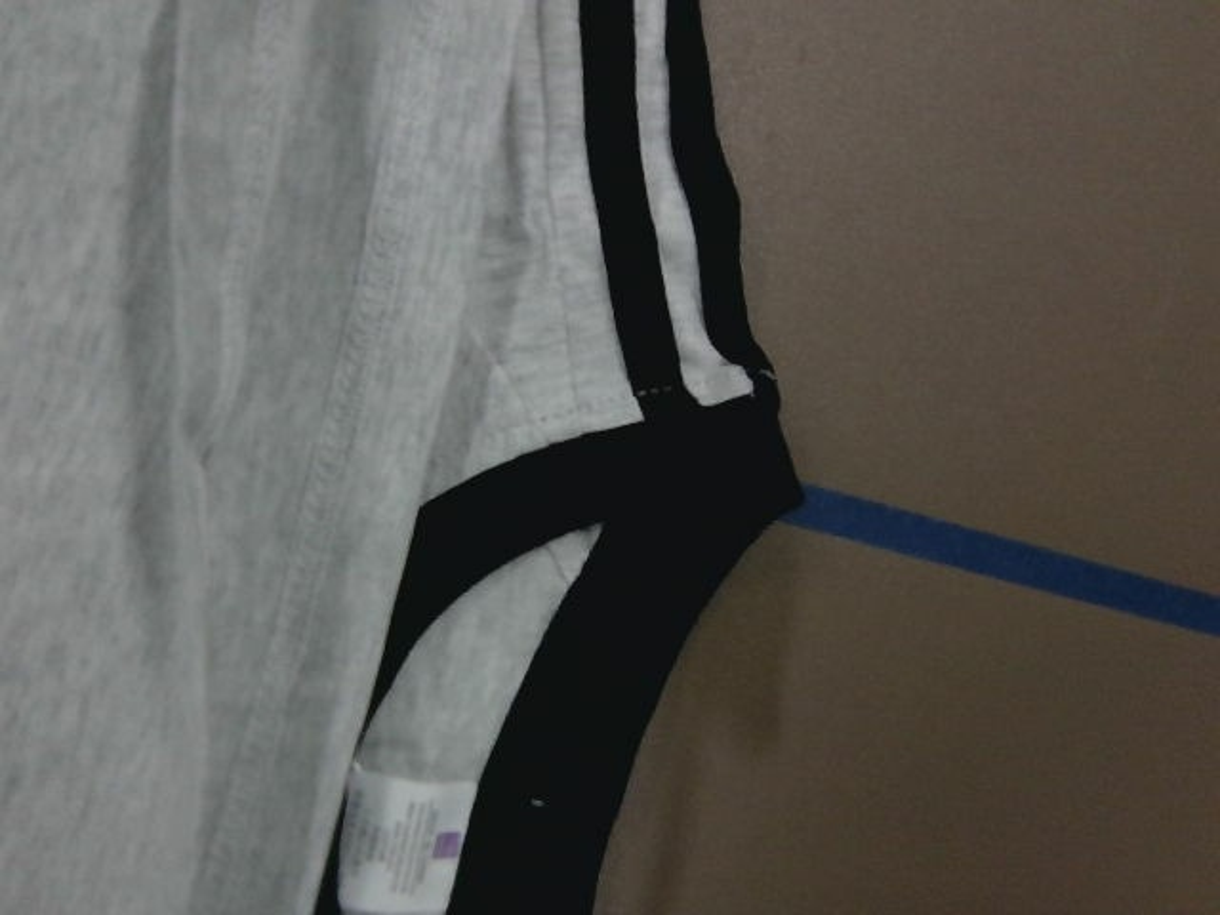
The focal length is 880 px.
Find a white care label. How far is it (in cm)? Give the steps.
Location: (405, 828)
Endpoints: (341, 835), (458, 854)
Apparent size = sqrt((458 - 341)**2 + (854 - 835)**2) = 119 px
True size ~ 2.3 cm
Distance from the camera = focal length * true size / apparent size = 880 * 2.3 / 119 = 17.0 cm
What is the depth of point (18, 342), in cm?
15.6
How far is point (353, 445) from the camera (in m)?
0.169
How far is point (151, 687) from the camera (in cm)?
15.9
